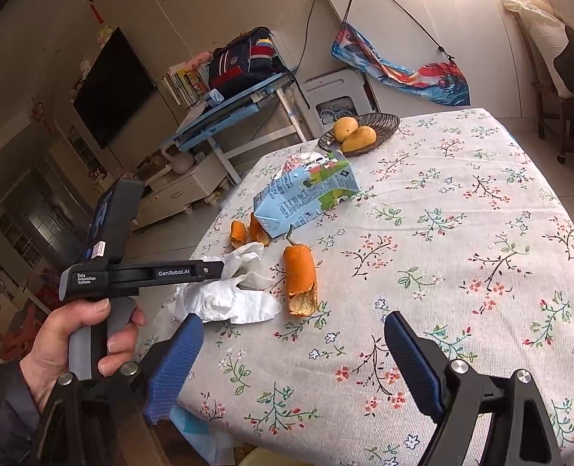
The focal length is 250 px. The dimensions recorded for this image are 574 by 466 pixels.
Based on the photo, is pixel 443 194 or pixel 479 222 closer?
pixel 479 222

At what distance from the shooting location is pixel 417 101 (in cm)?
95.9

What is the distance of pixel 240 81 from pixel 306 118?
1.382ft

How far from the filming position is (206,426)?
31.1cm

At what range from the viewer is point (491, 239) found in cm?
16.2

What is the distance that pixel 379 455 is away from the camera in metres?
0.095

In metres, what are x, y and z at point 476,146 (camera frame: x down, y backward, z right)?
(-0.122, -0.254, 0.252)

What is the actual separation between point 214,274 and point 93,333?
0.449 ft

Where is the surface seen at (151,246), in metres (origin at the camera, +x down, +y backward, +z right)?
(0.093, -1.857, -1.110)

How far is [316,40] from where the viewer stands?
1.085 metres

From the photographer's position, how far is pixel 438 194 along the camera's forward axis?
0.762 ft

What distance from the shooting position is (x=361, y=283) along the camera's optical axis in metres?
0.204

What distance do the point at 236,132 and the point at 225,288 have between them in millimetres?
1612

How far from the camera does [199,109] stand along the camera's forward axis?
119.6 centimetres

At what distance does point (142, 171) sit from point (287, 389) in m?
2.271

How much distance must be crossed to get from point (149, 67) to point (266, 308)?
6.627ft

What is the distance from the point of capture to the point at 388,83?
3.037 feet

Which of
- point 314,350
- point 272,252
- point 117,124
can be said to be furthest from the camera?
point 117,124

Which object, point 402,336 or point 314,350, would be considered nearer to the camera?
point 402,336

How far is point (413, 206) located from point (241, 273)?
7.73 inches

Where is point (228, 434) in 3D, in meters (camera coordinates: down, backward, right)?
(0.172, -0.161, -0.053)

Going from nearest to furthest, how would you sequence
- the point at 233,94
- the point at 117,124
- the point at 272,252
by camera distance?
the point at 272,252
the point at 233,94
the point at 117,124

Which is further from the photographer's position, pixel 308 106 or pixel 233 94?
pixel 308 106
